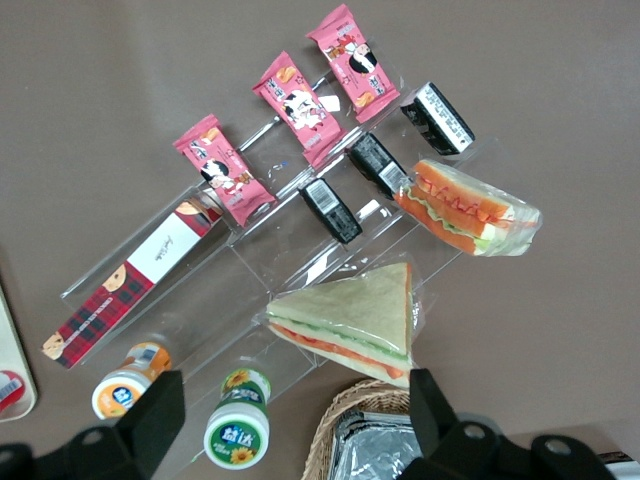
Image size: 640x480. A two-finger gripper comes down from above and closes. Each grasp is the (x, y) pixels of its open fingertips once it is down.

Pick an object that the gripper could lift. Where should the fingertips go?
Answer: [[313, 229], [350, 196]]

